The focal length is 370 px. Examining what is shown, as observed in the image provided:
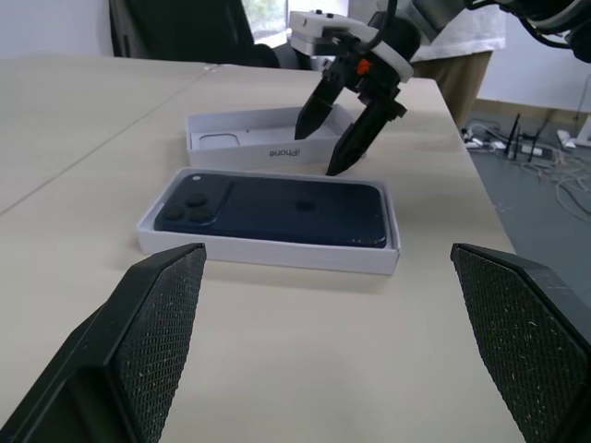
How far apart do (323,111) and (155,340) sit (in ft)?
1.025

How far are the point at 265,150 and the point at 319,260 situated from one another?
0.155m

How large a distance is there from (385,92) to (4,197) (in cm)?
32.8

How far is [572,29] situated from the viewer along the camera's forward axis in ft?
0.982

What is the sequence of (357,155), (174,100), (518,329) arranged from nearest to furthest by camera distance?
1. (518,329)
2. (357,155)
3. (174,100)

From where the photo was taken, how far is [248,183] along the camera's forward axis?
0.899 ft

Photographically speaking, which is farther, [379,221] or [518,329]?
[379,221]

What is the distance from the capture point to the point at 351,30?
27.7cm

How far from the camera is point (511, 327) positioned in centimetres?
7.5

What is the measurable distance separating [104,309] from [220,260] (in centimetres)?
17.7

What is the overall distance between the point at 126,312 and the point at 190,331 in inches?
1.17

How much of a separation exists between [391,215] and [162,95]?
1.420 ft

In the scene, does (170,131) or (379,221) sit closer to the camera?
(379,221)

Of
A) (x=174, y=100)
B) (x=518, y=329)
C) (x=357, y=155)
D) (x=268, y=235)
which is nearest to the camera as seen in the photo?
(x=518, y=329)

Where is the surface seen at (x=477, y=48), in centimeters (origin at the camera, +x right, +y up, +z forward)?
(43.6, 42.2, 86.1)

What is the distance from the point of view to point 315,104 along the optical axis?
344 mm

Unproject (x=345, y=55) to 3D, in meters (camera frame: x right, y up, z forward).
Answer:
(0.040, 0.136, 0.292)

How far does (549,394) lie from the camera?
63 mm

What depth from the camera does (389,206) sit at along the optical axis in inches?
10.05

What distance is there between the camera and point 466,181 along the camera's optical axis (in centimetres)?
35.3

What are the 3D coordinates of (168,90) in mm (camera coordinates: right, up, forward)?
(-196, 205, 555)

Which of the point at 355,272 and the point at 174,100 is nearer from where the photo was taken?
the point at 355,272

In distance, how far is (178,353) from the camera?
81 mm
